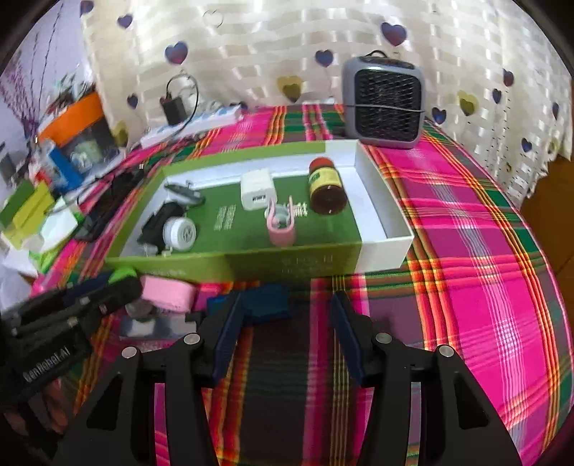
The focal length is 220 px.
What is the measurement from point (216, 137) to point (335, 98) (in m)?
0.301

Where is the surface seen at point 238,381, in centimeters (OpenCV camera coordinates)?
(-2.8, 8.5, 11.1)

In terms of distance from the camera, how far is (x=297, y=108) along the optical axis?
1.435 feet

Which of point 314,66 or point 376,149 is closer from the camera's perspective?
point 376,149

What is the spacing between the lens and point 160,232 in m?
0.180

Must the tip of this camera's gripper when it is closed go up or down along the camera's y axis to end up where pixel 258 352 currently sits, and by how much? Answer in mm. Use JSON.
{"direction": "down", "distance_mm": 33}

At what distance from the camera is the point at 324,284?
0.150 metres

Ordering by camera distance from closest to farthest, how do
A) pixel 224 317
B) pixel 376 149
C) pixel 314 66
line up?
pixel 224 317, pixel 376 149, pixel 314 66

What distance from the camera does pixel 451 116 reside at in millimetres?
409

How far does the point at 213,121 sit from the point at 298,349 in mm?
447

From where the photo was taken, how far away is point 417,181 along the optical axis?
8.54 inches

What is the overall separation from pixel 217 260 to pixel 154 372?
0.085 meters

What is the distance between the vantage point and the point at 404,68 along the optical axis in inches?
7.15

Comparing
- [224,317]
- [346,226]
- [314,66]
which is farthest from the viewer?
[314,66]

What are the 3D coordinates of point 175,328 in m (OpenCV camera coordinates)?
(-0.074, 0.060, 0.127)

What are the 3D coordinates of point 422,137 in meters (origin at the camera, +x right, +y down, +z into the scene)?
(0.241, -0.181, 0.304)

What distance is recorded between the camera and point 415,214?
0.182m

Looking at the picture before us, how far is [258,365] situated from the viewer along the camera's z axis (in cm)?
11.8

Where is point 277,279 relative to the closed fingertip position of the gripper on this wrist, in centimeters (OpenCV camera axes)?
(-0.7, -0.9, 2.6)

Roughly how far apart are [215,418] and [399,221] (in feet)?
0.586

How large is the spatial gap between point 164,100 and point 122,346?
594 mm

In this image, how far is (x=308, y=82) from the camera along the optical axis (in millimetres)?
416

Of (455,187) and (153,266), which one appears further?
(455,187)

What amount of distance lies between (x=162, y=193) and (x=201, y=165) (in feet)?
0.197

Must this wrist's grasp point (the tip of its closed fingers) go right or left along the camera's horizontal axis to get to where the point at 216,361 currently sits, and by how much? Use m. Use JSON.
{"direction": "left", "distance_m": 0.026}

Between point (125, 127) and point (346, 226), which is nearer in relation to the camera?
point (346, 226)

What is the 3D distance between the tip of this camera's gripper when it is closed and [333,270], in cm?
3.9
